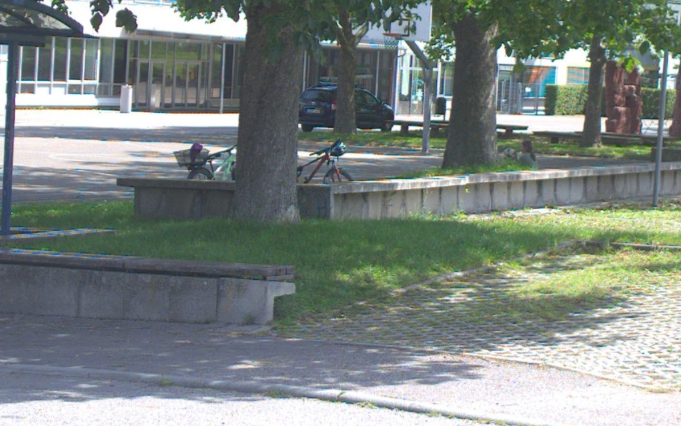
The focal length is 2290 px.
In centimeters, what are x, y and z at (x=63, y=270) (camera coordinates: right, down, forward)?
(-206, 43, 1697)

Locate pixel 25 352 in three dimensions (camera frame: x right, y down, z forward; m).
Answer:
(-2.09, 0.92, 15.11)

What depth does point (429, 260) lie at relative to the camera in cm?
1844

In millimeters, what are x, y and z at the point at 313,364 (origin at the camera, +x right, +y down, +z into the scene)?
(-169, 949, 14402)

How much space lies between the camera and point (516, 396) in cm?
1308

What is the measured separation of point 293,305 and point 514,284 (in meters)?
2.68

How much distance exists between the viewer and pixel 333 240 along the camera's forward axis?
18570mm

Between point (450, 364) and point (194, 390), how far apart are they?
173 centimetres

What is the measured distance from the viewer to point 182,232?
19.2m

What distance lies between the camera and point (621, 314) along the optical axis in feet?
54.3

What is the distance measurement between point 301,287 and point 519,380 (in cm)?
289

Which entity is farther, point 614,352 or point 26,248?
point 26,248

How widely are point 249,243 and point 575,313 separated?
10.5 ft

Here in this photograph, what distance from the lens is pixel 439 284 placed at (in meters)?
17.9

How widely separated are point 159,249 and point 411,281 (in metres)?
2.04

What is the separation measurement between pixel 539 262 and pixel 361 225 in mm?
1547

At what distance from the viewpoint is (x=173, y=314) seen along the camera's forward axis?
16.5m

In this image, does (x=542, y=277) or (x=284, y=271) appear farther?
(x=542, y=277)

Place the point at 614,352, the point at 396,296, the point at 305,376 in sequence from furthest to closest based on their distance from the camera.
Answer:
the point at 396,296
the point at 614,352
the point at 305,376

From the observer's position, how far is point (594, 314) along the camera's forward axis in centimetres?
1654

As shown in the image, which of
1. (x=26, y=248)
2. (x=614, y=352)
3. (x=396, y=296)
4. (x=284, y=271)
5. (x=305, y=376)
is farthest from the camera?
(x=26, y=248)

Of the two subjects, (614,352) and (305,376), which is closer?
(305,376)

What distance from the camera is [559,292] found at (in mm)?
17677
